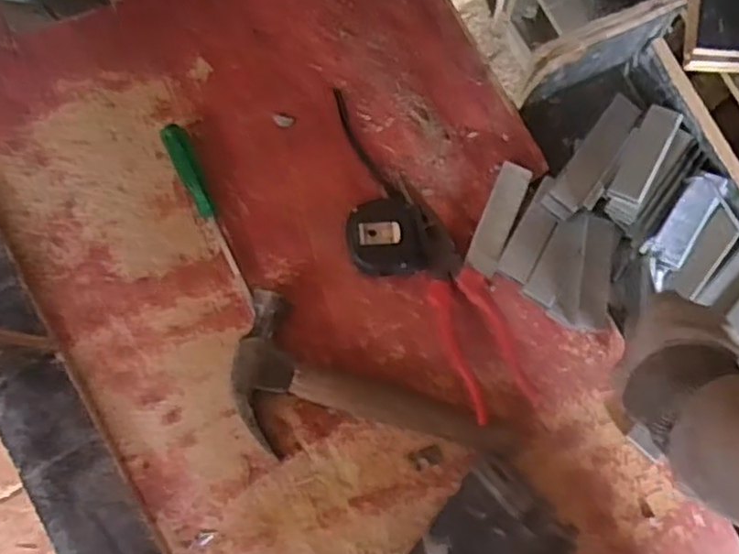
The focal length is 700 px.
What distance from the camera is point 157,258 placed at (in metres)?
0.622

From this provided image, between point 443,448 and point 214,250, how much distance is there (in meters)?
0.259

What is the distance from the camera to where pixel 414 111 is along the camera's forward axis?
2.074 feet

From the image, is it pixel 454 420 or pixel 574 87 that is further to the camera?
pixel 574 87

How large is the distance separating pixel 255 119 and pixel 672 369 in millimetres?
404

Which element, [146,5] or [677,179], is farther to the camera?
[146,5]

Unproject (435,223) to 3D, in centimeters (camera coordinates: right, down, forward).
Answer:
(5.7, -4.6, 60.0)

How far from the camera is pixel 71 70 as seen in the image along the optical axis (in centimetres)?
65.0

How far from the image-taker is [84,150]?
0.634 m

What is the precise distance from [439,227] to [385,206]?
5.1 cm

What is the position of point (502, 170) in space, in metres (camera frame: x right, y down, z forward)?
(0.118, -0.094, 0.614)

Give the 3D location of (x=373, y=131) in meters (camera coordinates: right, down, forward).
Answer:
(0.004, -0.130, 0.629)

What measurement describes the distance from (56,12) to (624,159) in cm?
54.7

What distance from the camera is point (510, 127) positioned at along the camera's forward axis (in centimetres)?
62.7

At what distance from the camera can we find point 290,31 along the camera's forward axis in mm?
642

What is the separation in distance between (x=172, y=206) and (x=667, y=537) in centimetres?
50.7

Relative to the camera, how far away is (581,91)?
651 mm

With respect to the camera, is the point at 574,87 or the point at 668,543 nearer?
the point at 668,543

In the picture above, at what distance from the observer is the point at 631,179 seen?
1.948 ft

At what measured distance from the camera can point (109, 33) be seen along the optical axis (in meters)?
0.651

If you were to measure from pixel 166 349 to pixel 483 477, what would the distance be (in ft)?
0.933
